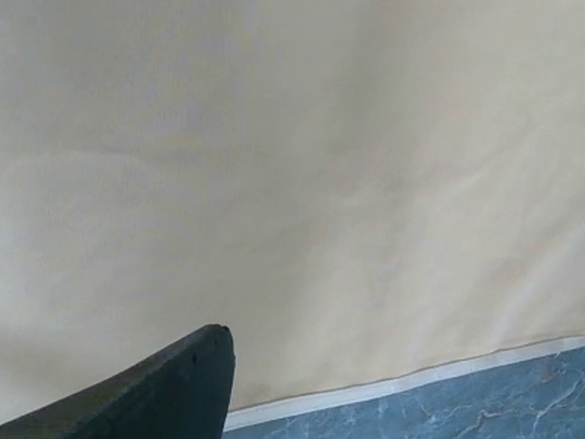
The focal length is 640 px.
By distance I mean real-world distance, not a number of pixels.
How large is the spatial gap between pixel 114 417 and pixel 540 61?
10.48 inches

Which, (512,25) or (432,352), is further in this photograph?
(432,352)

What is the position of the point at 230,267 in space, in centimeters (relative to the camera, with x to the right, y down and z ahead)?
(-2.4, 2.0, 26.7)

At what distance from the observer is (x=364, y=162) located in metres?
0.28

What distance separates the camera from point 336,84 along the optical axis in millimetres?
261

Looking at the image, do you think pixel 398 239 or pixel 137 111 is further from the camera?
pixel 398 239

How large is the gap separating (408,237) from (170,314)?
0.11 metres

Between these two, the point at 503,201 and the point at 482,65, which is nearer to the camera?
the point at 482,65

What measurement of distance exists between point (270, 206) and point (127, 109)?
64 mm

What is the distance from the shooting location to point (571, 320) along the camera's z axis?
1.149 feet

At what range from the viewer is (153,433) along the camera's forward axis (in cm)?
10.8

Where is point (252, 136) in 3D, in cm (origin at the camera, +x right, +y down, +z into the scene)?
(-1.4, -3.2, 25.6)

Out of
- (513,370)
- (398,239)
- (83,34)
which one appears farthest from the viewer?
(513,370)

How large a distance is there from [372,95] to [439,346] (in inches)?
5.31

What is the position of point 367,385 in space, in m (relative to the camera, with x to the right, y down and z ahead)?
(0.037, 0.081, 0.308)

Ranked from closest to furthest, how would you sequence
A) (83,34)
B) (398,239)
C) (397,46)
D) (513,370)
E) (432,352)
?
(83,34) < (397,46) < (398,239) < (432,352) < (513,370)

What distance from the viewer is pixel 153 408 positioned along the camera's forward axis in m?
0.11

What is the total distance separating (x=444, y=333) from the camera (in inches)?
12.50

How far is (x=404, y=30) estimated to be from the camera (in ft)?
0.87

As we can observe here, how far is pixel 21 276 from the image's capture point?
0.24 metres

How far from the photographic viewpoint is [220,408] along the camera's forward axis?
0.14 meters

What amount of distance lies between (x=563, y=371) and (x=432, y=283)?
127 millimetres

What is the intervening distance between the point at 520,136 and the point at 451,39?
0.06 metres
